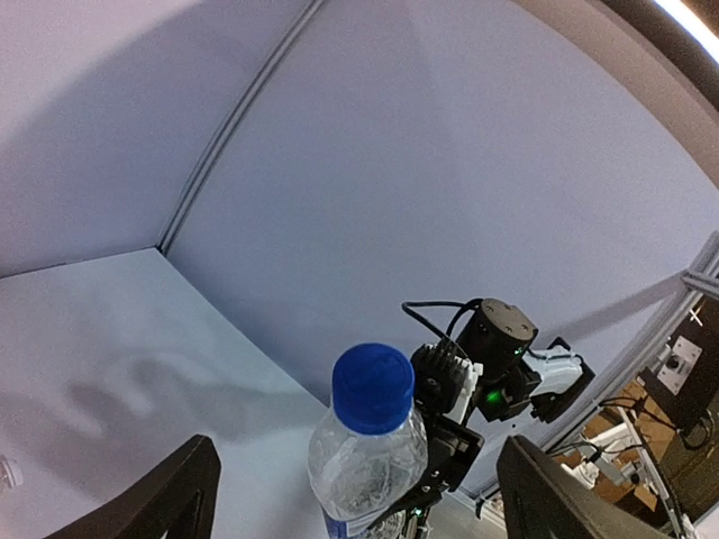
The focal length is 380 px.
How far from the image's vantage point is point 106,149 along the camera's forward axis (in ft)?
1.792

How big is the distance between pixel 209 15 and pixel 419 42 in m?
0.420

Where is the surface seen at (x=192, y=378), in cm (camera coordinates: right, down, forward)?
(-29.3, 20.6, 62.1)

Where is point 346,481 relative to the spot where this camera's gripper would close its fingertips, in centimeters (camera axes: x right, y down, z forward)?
(-0.5, 4.2, 5.6)

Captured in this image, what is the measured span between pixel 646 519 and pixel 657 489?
3987 mm

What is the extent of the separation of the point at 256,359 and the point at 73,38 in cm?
68.7

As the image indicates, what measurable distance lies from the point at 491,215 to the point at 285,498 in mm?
631

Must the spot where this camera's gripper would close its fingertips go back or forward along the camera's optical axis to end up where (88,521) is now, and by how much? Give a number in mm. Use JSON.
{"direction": "back", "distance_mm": 44}

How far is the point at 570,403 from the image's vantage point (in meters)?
0.534

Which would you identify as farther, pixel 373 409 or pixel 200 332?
pixel 200 332

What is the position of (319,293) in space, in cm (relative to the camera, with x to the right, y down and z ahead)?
(-8.0, 6.4, 82.1)

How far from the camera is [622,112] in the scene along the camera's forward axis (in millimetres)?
610

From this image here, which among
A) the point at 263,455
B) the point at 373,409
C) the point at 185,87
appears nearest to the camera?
the point at 373,409

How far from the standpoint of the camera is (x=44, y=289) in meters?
0.515

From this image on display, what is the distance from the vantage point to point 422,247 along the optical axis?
0.754 metres

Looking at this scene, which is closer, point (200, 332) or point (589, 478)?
point (200, 332)

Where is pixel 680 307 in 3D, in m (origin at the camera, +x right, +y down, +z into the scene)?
(0.691, 0.092, 0.611)

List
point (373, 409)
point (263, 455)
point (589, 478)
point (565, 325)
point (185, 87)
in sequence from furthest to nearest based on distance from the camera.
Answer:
1. point (589, 478)
2. point (565, 325)
3. point (185, 87)
4. point (263, 455)
5. point (373, 409)

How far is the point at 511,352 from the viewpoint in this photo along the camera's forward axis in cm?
30.1

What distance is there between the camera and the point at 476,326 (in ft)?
1.029

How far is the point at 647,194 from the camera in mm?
621

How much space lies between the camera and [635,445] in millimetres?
676

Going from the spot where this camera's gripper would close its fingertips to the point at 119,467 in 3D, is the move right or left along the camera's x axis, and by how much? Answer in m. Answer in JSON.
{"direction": "left", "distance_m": 0.315}

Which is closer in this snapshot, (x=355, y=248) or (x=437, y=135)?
(x=437, y=135)

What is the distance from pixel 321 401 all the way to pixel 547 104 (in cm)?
81.4

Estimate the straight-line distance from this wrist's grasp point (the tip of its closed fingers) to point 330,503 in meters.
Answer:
0.091

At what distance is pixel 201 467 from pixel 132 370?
1.873 ft
